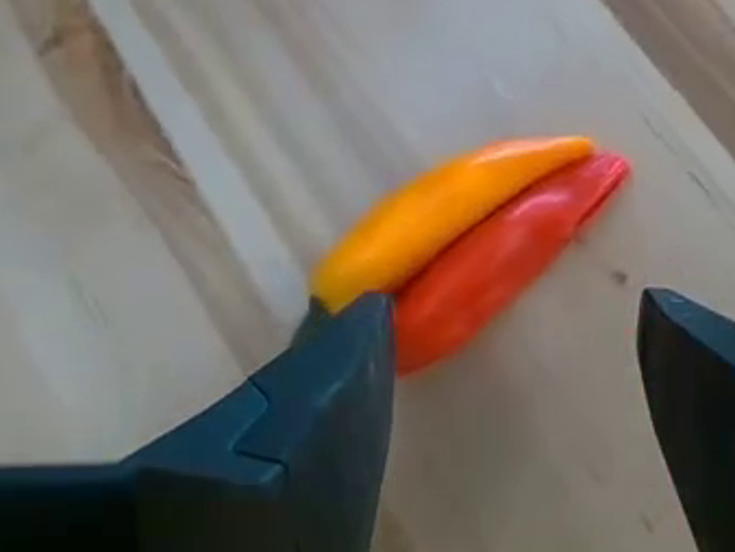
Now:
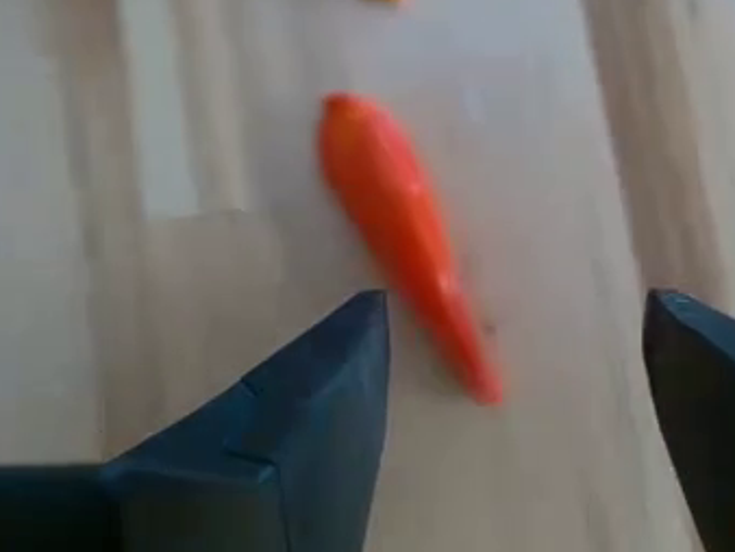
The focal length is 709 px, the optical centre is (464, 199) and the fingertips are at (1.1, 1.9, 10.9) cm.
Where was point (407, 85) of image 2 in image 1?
[440, 107]
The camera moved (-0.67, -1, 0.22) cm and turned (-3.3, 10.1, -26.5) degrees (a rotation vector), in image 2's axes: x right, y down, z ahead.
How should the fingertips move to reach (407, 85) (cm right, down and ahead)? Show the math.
In image 1: (440, 107)
Lens distortion: small
Corrected for the turn = (440, 107) rotated by (3.3, -10.1, 26.5) degrees = (371, 35)
Disparity in y = 35 - 85 = -50 px
Pixels from centre = 35 - 199 = -164 px
Depth = (focal length · move down - pixels from centre · move ahead) / disparity = (709 · (-1) - (-164) · 0.22) / (-50) = (-709 - (-36.08)) / (-50) = -672.92 / (-50) = 13.5 cm
Right of the camera = (x - centre x) · depth / focal length = (407 - 464) · 13.5 / 709 = -1.1 cm
Down from the camera = (y - centre y) · depth / focal length = (85 - 199) · 13.5 / 709 = -2.2 cm
From the fingertips = (right, down, depth) - fingertips = (-1.1, -2.2, 13.5) - (1.1, 1.9, 10.9) = (-2.2, -4.1, 2.6) cm
If I closed now, would that point be between the fingertips? no
